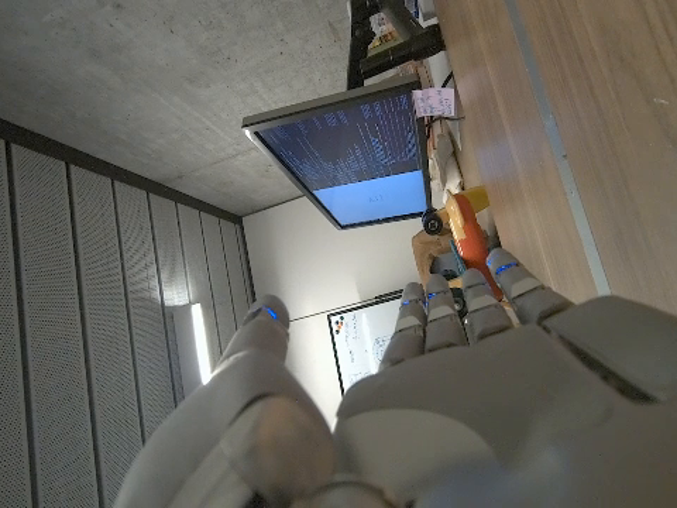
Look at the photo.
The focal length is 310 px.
- depth at the point at (567, 99) (meters): 0.212
- depth at the point at (392, 102) (meters): 0.615
- depth at the point at (20, 402) (meters): 1.144
